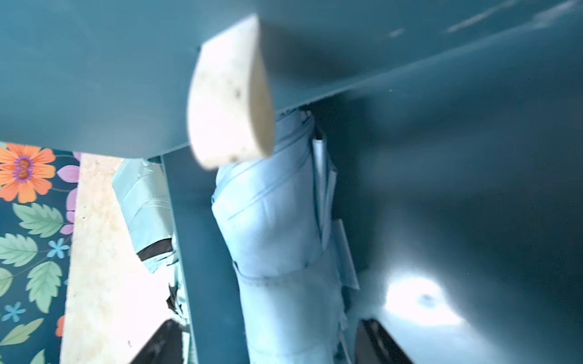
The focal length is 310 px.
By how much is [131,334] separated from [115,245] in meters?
0.113

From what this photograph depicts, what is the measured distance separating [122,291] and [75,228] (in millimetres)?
183

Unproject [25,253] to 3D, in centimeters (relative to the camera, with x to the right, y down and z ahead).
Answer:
(-44.5, 11.1, 47.0)

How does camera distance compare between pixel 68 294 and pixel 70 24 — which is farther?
pixel 68 294

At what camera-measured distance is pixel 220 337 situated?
141 millimetres

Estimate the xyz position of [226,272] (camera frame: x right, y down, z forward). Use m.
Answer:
(-0.032, 0.040, 0.146)

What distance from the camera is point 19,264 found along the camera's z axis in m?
0.463

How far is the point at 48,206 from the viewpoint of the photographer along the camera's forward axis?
1.630 feet

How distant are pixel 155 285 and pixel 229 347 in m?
0.257

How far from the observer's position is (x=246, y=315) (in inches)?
5.05

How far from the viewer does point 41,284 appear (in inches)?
19.22

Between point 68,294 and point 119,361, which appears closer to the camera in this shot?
point 119,361

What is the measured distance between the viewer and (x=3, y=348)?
44.7 cm

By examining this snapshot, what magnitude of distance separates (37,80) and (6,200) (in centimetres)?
57.2

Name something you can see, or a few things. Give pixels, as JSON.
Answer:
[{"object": "light blue umbrella", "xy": [281, 265]}]

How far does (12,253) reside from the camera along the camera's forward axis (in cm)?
45.6

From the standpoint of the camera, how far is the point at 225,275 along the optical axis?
0.478 feet

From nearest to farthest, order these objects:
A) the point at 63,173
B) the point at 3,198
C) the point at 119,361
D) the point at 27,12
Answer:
the point at 27,12 → the point at 119,361 → the point at 3,198 → the point at 63,173
